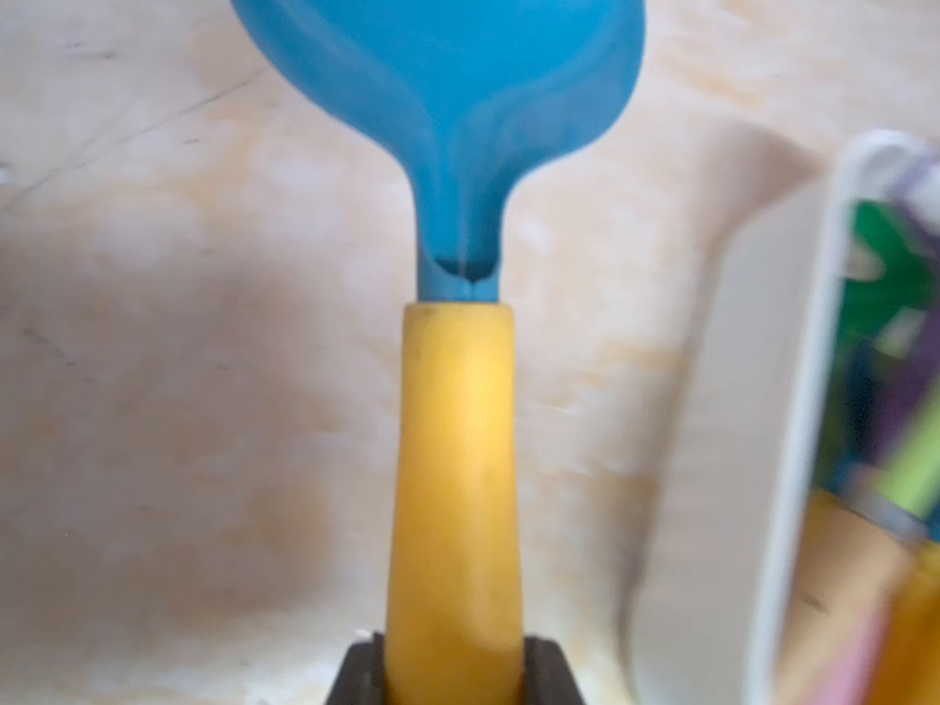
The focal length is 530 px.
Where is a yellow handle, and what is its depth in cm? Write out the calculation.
Position in the image: (454, 631)
Edge pixels: (390, 575), (520, 575)
Apparent span = 520 - 390 = 130 px
Actual span ≈ 1.9 cm
Depth = focal length * actual span / apparent span = 530 * 1.9 / 130 = 7.7 cm
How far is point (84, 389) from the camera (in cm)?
14.4
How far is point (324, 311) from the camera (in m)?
0.17
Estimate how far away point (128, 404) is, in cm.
14.8
